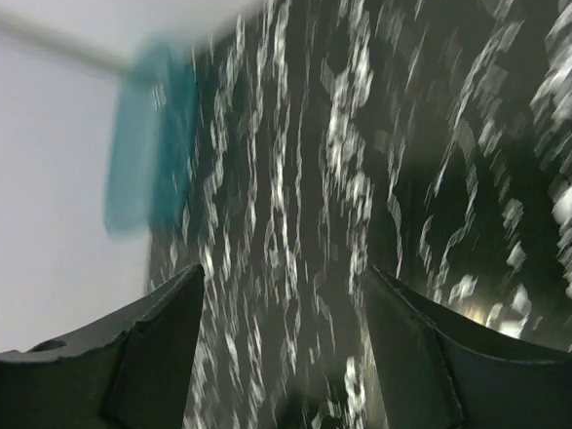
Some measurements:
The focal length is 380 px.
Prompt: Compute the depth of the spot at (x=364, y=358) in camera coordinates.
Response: 372 mm

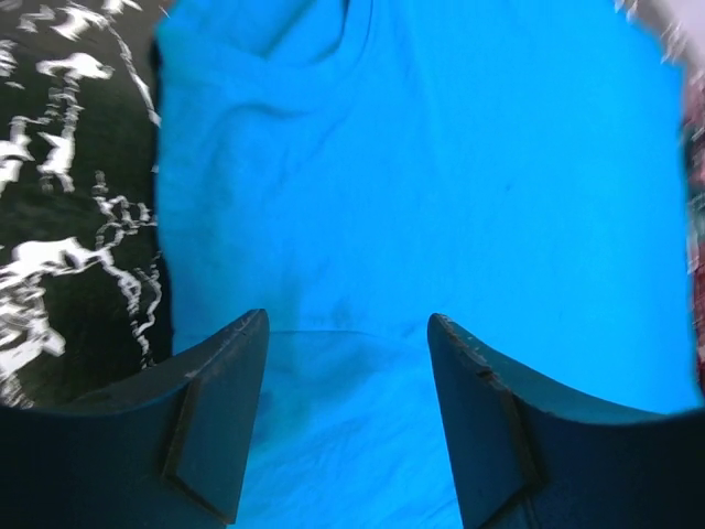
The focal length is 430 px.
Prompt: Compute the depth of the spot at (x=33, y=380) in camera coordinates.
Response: 150 mm

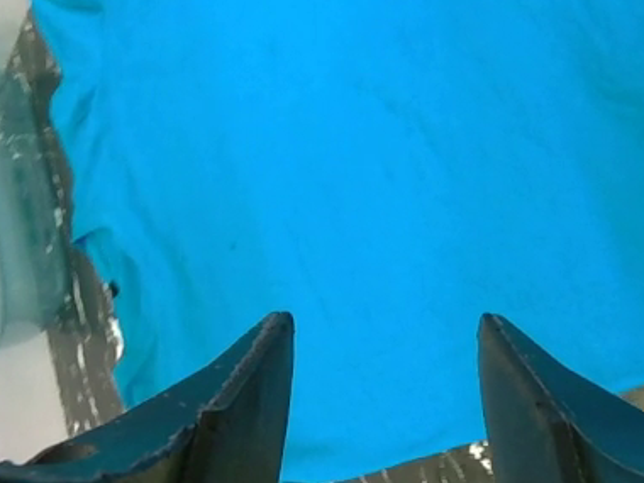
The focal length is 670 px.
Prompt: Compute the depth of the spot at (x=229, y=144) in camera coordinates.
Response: 467 mm

